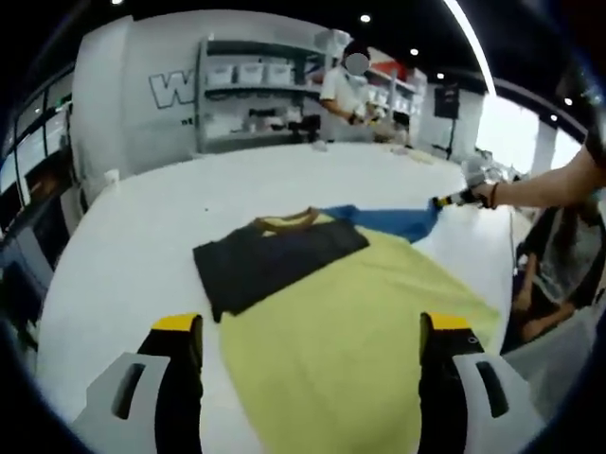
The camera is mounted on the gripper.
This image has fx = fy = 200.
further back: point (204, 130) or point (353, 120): Point (204, 130)
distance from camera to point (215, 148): 2.07 metres
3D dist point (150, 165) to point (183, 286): 1.26 metres
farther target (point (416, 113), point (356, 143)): Point (416, 113)
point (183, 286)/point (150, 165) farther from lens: Point (150, 165)
